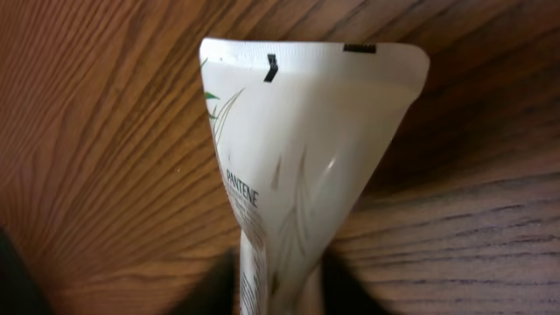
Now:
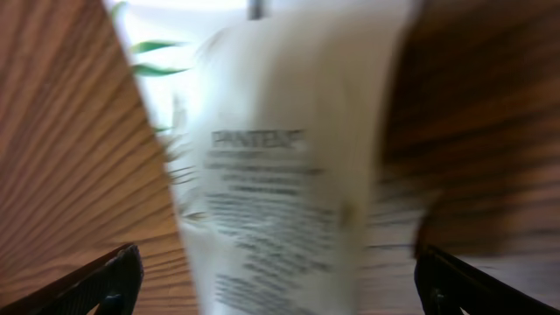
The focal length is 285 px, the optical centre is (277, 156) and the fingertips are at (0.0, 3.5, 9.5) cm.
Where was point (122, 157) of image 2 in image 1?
[197, 180]
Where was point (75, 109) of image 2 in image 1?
[158, 135]
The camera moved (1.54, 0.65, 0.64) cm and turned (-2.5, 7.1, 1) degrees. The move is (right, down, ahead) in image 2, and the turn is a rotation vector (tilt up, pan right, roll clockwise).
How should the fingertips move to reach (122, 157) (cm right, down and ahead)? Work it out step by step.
Match in image 1: (197, 180)
Lens distortion: small
Without the rotation = (197, 180) rotated by (2.5, -7.1, -1) degrees = (158, 170)
Shift in x = 158 − 122 = 36 px
Pixels from centre = 158 − 277 = -119 px
Depth = (focal length × move right − pixels from centre × move ahead) ÷ shift = (285 × 1.54 − (-119) × 0.64) ÷ 36 = (438.9 − (-76.16)) ÷ 36 = 515.06 ÷ 36 = 14.3 cm
Right of the camera = (x − centre x) × depth ÷ focal length = (122 − 277) × 14.3 ÷ 285 = -7.8 cm
Down from the camera = (y − centre y) × depth ÷ focal length = (157 − 156) × 14.3 ÷ 285 = 0.1 cm
Offset = (right, down, depth) − fingertips = (-7.8, 0.1, 14.3) − (0.0, 3.5, 9.5) = (-7.8, -3.4, 4.8) cm
Between the fingers? no
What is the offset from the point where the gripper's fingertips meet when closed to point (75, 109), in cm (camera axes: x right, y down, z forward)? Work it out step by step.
Match in image 1: (158, 135)
Lens distortion: small
Without the rotation = (158, 135) rotated by (2.5, -7.1, -1) degrees = (113, 123)
Shift in x = 113 − 75 = 38 px
Pixels from centre = 113 − 277 = -164 px
Depth = (focal length × move right − pixels from centre × move ahead) ÷ shift = (285 × 1.54 − (-164) × 0.64) ÷ 38 = (438.9 − (-104.96)) ÷ 38 = 543.86 ÷ 38 = 14.3 cm
Right of the camera ≈ -10.3 cm
Down from the camera ≈ -2.4 cm
Offset = (right, down, depth) − fingertips = (-10.3, -2.4, 14.3) − (0.0, 3.5, 9.5) = (-10.3, -5.9, 4.8) cm
Between the fingers? no
